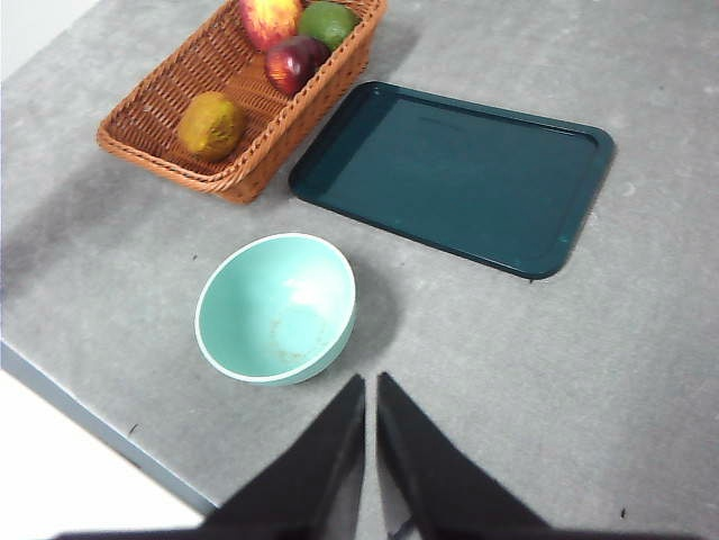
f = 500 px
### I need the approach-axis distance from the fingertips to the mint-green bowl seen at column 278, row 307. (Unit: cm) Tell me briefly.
The mint-green bowl seen at column 278, row 307: 27.7 centimetres.

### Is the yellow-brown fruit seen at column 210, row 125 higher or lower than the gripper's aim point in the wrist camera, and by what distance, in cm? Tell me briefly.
Estimate: 2.4 centimetres up.

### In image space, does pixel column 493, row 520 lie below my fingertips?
Yes.

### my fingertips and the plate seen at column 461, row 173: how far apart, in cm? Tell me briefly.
About 36.1 centimetres from the plate seen at column 461, row 173.

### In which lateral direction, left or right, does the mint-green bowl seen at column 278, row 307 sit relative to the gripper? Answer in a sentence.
It's left for the mint-green bowl seen at column 278, row 307.

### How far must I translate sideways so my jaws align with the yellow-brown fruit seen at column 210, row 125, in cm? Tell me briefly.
Roughly 15.0 centimetres to the left.

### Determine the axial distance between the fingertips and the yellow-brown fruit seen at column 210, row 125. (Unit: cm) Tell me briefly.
Close to 39.4 centimetres.

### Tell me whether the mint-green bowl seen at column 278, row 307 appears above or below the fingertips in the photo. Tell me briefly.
The mint-green bowl seen at column 278, row 307 appears above the fingertips in the photo.

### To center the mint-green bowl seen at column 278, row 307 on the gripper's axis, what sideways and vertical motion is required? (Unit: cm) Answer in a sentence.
It's 7.6 centimetres to the left and 11.1 centimetres down.

